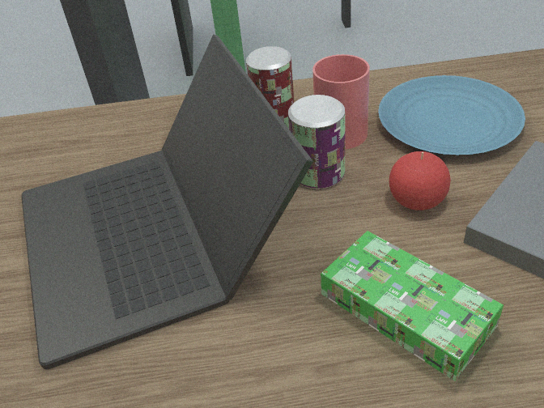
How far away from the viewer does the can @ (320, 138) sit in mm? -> 738 mm
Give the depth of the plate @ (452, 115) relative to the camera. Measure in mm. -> 897 mm
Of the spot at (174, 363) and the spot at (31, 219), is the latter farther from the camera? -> Yep
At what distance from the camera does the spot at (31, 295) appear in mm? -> 688 mm
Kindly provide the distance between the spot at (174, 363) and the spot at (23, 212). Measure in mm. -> 340 mm
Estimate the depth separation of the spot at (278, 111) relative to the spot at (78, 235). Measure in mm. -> 113 mm
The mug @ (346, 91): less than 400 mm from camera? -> Nope
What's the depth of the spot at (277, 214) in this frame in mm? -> 606 mm
